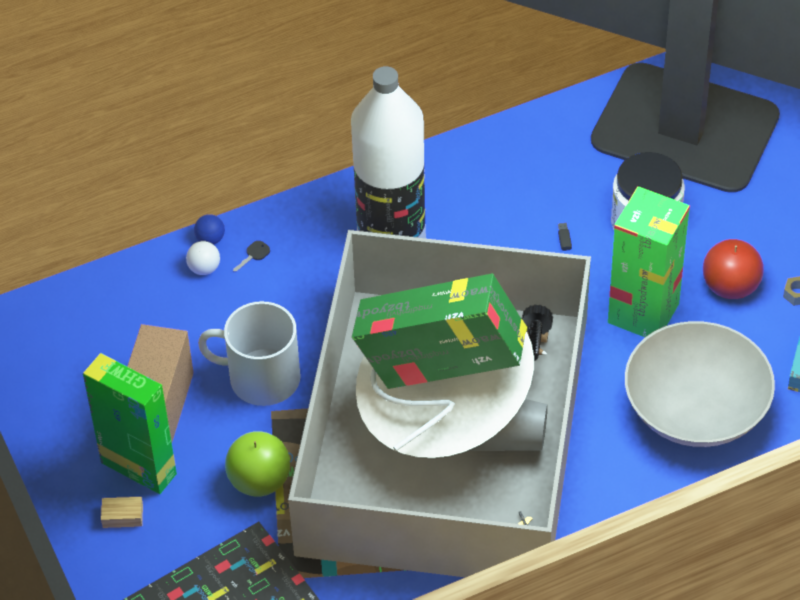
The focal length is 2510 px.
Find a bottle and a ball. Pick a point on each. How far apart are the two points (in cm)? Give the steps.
Bottle: pixel (389, 160), depth ≈ 304.1 cm
Ball: pixel (209, 229), depth ≈ 320.4 cm
Difference across the image ≈ 24.4 cm
Depth difference = 320.4 - 304.1 = 16.3 cm
Distance = √(difference across the image² + depth difference²) = √(24.4² + 16.3²) = 29.3 cm
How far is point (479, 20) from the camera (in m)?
4.602
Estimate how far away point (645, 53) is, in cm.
454.2
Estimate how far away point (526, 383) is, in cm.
293.7
